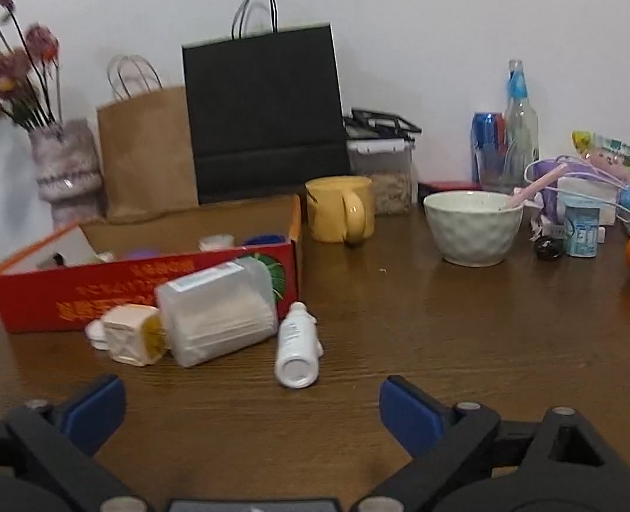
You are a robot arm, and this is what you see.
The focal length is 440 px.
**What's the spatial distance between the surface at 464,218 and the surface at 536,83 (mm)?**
513 mm

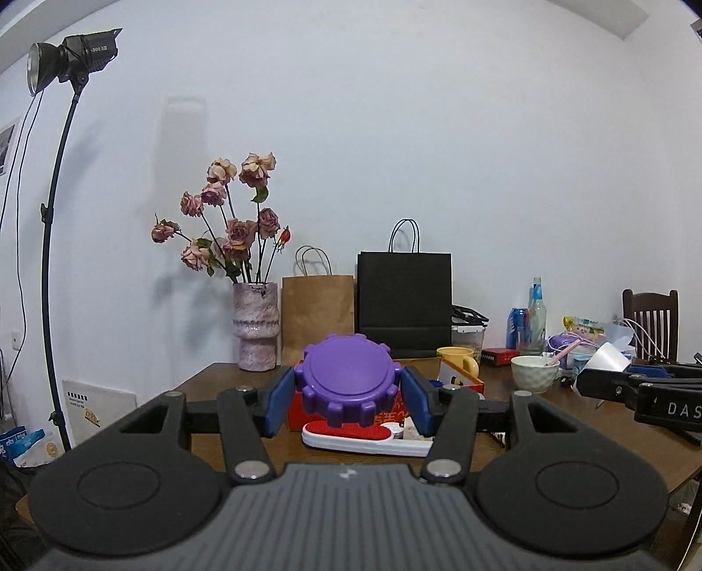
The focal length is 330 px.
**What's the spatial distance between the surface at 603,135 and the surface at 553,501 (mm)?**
1628 mm

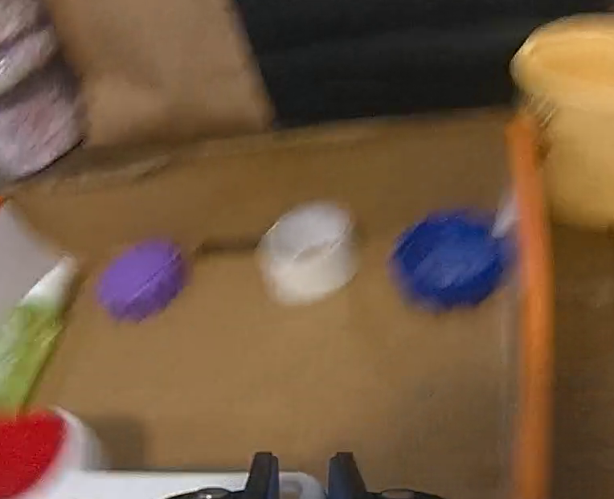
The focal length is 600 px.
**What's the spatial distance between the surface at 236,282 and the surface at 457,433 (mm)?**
158 mm

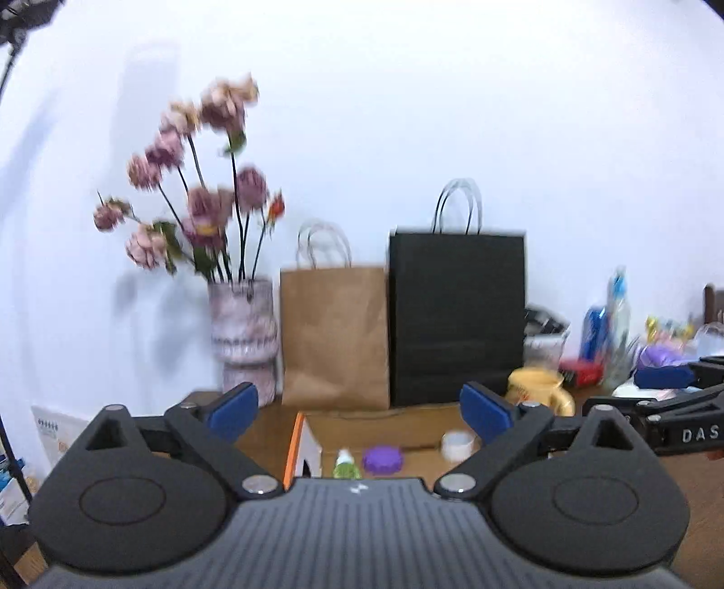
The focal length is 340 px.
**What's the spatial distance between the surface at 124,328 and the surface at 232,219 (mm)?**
428 mm

